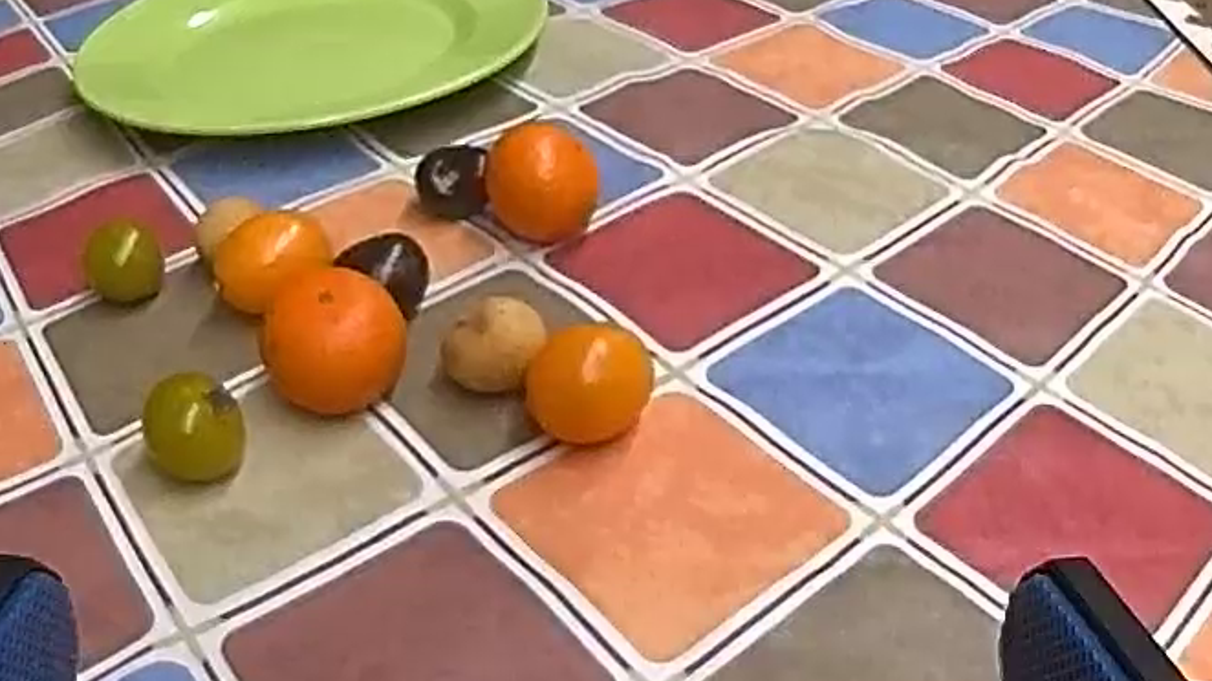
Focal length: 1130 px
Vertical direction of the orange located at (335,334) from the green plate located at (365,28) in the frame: down
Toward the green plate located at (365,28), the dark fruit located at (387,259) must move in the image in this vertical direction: up.
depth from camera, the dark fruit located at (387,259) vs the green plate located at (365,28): closer
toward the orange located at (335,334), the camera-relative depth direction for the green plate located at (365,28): closer
